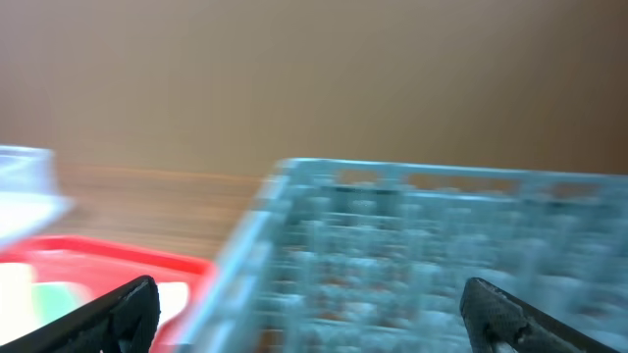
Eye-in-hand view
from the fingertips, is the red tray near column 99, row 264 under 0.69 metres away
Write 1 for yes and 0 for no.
1
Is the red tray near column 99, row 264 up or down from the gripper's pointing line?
down
